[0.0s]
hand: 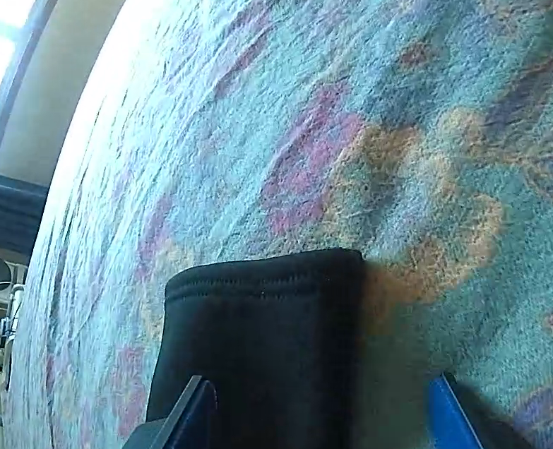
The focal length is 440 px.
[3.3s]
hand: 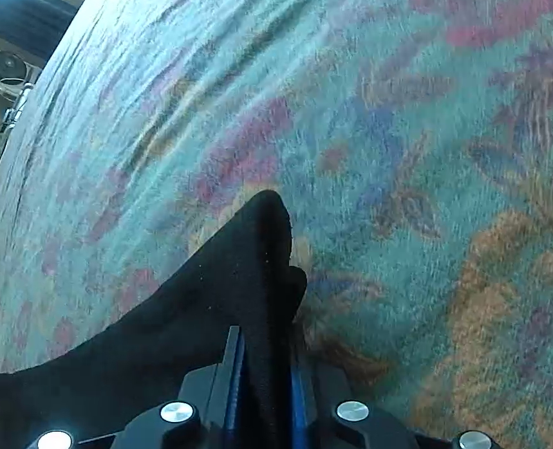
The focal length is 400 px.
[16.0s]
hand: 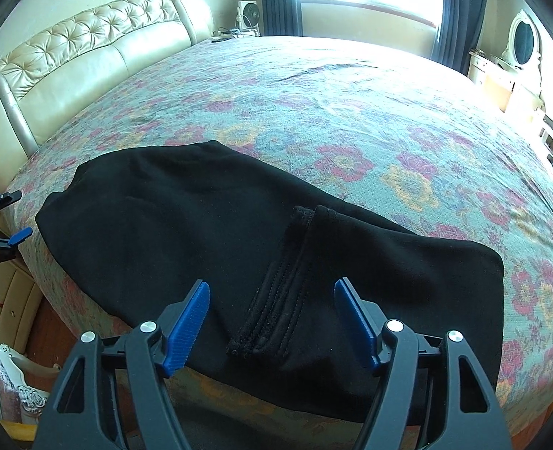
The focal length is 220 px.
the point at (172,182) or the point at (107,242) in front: the point at (107,242)
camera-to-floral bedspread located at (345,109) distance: 36.3 cm
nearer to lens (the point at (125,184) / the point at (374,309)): the point at (374,309)
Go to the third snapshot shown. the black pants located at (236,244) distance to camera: 18.7 cm
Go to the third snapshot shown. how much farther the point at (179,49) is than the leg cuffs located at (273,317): 85.9 cm
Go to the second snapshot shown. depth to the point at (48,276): 36.0 cm
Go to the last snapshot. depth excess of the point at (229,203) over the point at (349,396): 10.8 cm
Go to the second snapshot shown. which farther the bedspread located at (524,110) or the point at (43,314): the point at (43,314)
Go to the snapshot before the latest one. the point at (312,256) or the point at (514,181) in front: the point at (514,181)
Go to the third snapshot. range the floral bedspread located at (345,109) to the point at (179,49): 133.8 cm
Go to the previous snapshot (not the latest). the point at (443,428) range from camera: 10.0 cm
